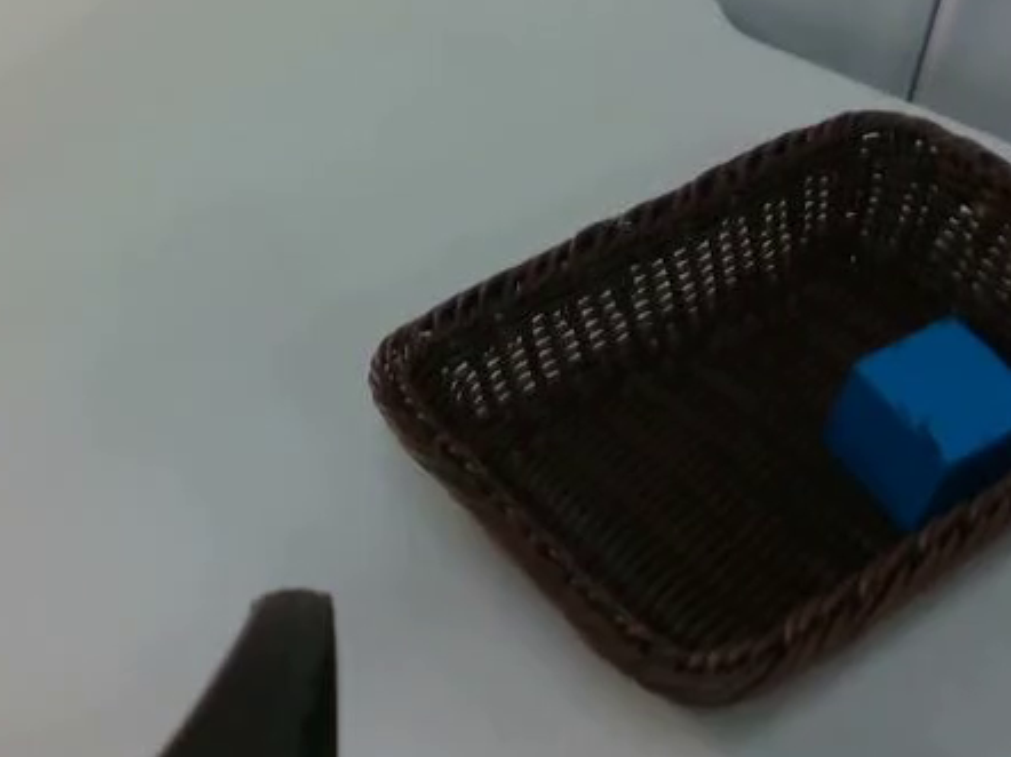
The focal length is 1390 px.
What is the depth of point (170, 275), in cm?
65.6
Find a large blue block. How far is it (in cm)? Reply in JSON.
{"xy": [934, 412], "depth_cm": 49.4}
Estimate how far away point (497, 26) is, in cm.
80.3
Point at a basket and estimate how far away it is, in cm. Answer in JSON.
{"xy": [765, 399], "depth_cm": 57.1}
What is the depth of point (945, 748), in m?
0.47
